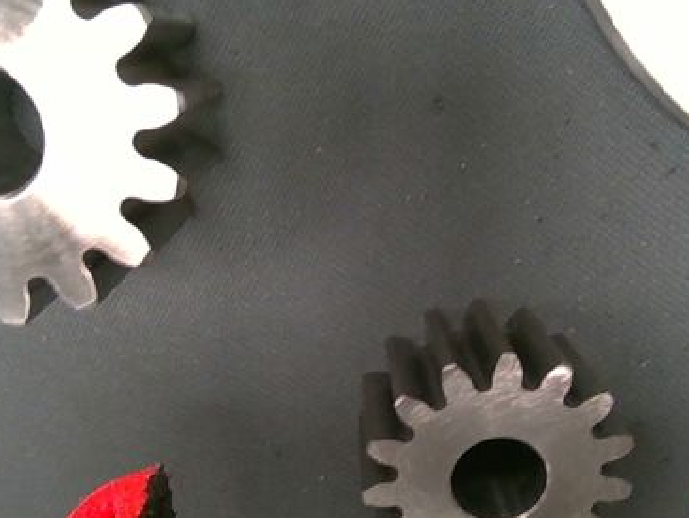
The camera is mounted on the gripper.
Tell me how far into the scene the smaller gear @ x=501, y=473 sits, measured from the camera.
About 121 millimeters.
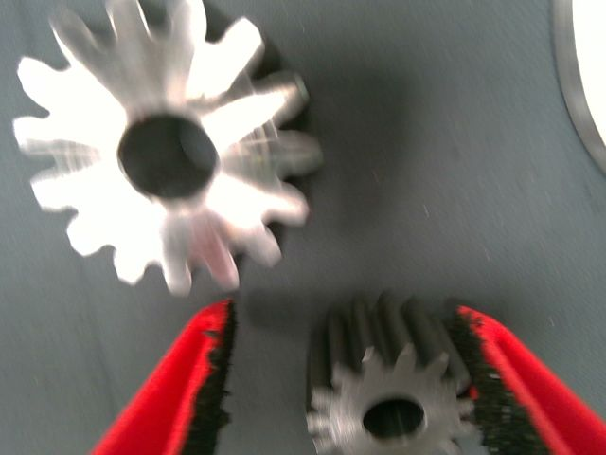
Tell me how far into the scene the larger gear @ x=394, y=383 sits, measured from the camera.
About 83 millimeters.
